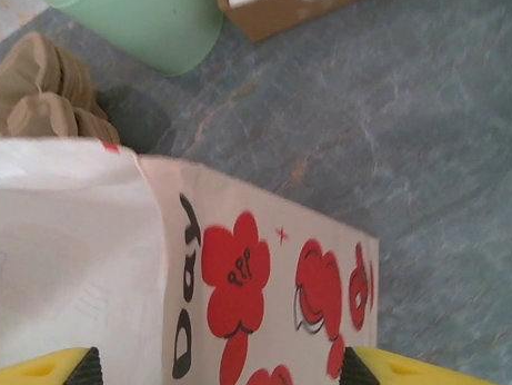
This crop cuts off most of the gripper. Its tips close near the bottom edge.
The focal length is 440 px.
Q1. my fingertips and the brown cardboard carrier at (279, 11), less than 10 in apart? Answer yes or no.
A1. No.

